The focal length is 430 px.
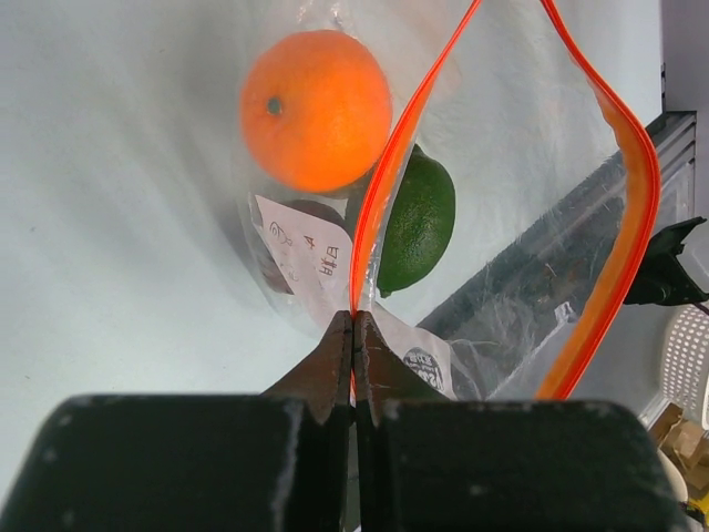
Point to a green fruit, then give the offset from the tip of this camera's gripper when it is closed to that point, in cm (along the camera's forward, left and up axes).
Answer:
(419, 221), offset (11.6, -3.9, 4.7)

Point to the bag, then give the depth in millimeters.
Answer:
(521, 288), 509 millimeters

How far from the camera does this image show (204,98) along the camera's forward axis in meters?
0.273

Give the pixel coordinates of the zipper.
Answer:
[388, 190]

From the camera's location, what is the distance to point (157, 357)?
0.297m

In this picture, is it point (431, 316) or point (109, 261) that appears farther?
point (431, 316)

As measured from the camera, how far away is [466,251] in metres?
0.446

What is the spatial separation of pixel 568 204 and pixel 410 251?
1.136ft

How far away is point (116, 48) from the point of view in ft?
0.792

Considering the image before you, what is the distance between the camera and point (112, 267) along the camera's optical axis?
26.8 centimetres

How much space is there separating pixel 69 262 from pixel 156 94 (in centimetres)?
11.2

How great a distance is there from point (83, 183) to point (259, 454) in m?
0.272

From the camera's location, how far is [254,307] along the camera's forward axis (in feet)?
1.076

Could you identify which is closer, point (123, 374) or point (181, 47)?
point (181, 47)

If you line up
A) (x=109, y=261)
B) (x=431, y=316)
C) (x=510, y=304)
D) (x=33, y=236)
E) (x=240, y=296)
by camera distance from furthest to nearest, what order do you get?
(x=510, y=304) → (x=431, y=316) → (x=240, y=296) → (x=109, y=261) → (x=33, y=236)

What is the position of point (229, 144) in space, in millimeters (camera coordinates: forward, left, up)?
(289, 86, 84)

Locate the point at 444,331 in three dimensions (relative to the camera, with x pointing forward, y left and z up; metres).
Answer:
(0.458, -0.091, -0.066)

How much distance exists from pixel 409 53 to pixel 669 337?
73.4 centimetres

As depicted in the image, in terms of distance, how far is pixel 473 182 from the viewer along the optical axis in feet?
1.398

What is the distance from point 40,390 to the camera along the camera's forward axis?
26.2 cm
